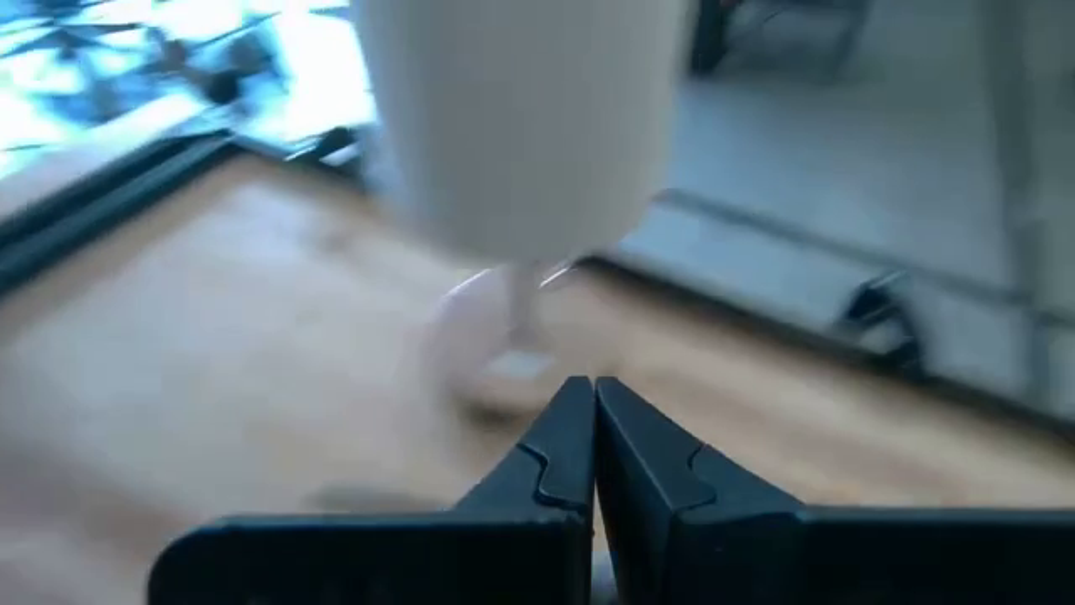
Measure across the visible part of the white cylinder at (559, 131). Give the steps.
Physical size: about 12.7 cm
Opposite edges: (385, 131), (665, 131)
Apparent size = 665 - 385 = 280 px
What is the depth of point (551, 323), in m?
0.413
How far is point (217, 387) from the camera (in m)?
0.412
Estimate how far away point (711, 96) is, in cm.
266.7
